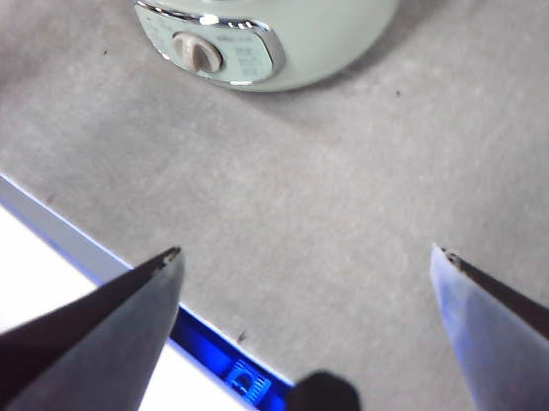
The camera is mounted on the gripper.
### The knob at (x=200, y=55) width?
around 3.9 centimetres

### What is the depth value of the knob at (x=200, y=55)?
around 33.7 centimetres

